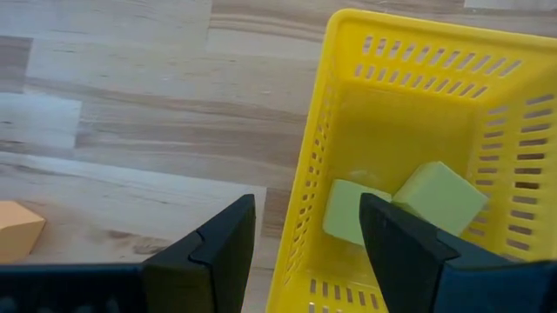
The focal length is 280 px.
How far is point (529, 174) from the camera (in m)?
0.138
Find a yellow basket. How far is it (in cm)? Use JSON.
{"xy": [433, 92], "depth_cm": 17.4}
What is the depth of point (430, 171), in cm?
15.1
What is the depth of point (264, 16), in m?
0.201
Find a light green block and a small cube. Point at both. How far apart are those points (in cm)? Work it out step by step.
Light green block: at (341, 221), depth ≈ 15.0 cm
Small cube: at (22, 224), depth ≈ 18.6 cm
Gap in the image plane ≈ 20.5 cm
Depth gap = 18.6 - 15.0 = 3.6 cm
Distance = sqrt(gap in the image plane^2 + depth gap^2) = sqrt(20.5^2 + 3.6^2) = 20.8 cm
